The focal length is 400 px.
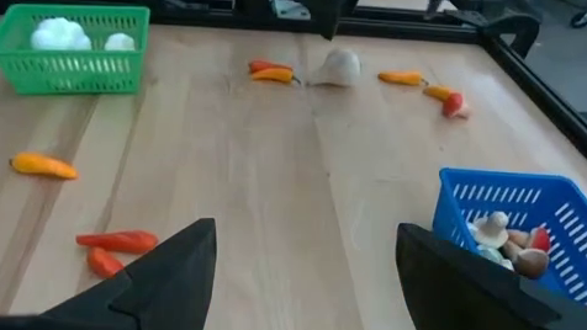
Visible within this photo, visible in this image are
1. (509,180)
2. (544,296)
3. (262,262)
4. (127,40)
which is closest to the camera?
(544,296)

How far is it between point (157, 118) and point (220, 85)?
9.3 centimetres

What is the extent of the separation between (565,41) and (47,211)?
354.1cm

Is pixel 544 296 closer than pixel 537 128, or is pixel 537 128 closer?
pixel 544 296

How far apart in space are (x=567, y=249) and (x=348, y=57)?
0.304 metres

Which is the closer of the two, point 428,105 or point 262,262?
point 262,262

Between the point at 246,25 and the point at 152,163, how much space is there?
307mm

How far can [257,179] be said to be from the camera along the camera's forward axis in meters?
0.367

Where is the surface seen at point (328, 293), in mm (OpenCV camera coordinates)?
(25, 94, 291)

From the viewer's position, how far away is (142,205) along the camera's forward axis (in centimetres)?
32.6

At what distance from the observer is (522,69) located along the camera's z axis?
0.564 meters

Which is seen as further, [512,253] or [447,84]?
[447,84]

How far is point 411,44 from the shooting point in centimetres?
61.8

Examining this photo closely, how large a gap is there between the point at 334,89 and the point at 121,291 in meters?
0.456

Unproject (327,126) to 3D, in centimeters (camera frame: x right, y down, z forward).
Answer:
(3.6, -4.2, 44.0)

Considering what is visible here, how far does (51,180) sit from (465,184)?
0.347m

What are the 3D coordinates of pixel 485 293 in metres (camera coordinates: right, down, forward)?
(0.034, 0.023, 0.071)

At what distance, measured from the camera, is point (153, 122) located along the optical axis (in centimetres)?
40.5

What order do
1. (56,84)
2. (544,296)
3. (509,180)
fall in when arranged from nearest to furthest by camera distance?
(544,296), (509,180), (56,84)

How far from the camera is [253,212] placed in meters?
0.337

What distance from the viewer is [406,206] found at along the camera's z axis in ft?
1.201

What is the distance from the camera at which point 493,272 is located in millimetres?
78

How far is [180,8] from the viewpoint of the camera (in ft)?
1.838
